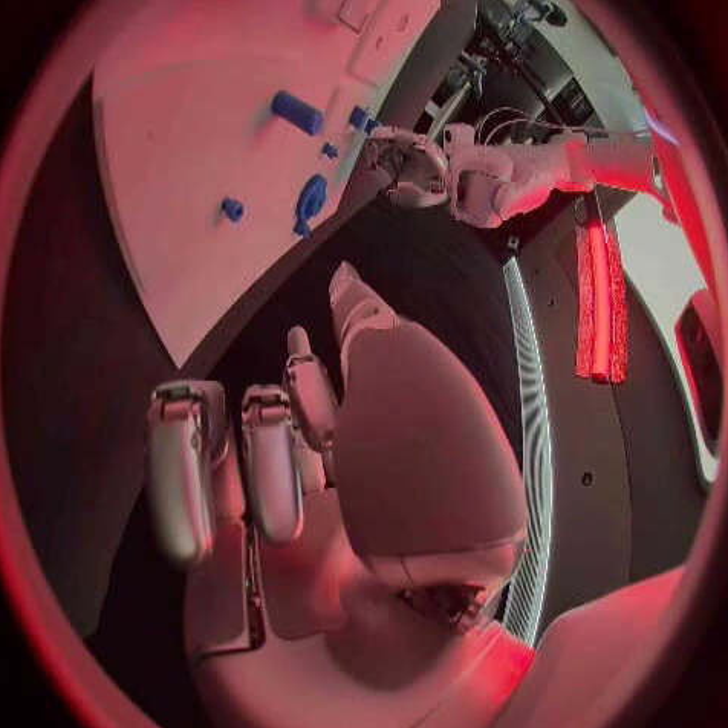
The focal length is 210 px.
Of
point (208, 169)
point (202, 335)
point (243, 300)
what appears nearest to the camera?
point (208, 169)

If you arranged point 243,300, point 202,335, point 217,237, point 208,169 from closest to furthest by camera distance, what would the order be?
point 208,169 → point 217,237 → point 202,335 → point 243,300

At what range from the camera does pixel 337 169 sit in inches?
11.11

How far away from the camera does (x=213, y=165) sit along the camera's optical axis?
93 mm

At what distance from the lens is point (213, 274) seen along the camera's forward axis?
0.554 feet

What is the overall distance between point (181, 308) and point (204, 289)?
31 millimetres

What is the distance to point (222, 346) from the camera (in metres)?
0.302

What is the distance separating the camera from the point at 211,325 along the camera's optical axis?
22.1 centimetres

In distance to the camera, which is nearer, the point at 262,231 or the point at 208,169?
the point at 208,169

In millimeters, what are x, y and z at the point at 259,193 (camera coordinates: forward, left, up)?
(160, 102, 134)

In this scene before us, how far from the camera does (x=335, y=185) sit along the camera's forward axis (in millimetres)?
325

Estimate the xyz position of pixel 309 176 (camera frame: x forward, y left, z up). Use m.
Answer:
(0.227, 0.072, 0.201)

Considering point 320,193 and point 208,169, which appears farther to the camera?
point 320,193

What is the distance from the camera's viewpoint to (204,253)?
13.8 cm

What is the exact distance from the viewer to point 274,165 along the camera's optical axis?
6.00 inches

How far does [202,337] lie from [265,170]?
176mm

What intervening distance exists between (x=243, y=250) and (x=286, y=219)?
83 millimetres

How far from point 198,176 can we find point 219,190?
0.025m

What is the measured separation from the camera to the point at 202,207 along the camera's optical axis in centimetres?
10.7

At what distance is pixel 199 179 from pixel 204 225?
0.035 metres

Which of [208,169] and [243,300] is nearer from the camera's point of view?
[208,169]

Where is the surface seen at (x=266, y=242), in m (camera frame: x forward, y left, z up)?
(0.239, 0.129, 0.130)

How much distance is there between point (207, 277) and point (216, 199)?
0.071 meters
